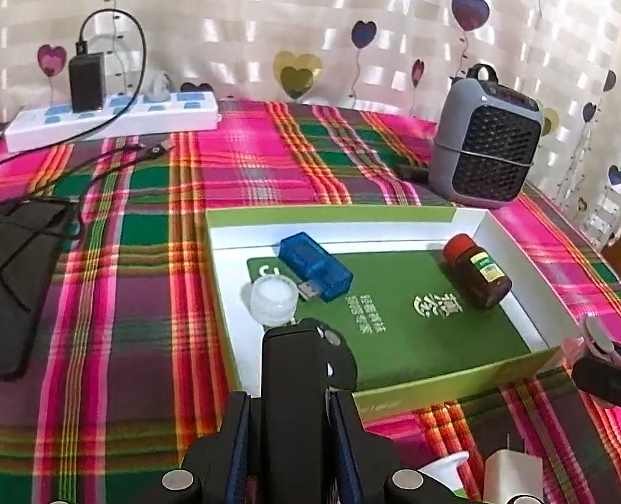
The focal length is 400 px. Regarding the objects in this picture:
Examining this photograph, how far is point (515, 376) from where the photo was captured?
22.3cm

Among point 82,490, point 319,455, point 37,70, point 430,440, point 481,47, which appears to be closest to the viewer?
point 319,455

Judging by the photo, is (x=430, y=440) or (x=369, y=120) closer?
(x=430, y=440)

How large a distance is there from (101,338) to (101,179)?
0.605 feet

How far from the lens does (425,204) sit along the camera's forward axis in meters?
0.384

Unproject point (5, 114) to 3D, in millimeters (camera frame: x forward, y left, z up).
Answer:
(415, 418, 210)

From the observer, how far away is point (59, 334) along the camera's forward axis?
19.7 centimetres

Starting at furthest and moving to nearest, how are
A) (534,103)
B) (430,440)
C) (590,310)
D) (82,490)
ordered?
(534,103) > (590,310) > (430,440) > (82,490)

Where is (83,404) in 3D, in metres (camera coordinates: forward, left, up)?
(0.168, 0.115, -0.075)

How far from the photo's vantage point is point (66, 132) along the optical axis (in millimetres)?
368

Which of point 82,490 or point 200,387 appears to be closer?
point 82,490

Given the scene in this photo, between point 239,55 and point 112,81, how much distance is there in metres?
0.174

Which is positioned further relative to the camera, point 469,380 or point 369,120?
point 369,120

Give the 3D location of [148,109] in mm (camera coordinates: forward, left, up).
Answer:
(405, 178, 166)

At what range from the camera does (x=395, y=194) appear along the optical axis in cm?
37.8

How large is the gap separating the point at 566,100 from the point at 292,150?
58.6cm

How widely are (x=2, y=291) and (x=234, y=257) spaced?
16.2cm

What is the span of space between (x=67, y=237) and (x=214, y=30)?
0.341 metres

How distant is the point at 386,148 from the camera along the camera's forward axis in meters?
0.485

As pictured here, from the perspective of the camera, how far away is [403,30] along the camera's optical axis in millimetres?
511

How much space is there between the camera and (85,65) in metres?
0.353

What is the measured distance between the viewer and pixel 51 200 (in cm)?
25.3

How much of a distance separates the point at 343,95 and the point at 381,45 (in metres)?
0.098
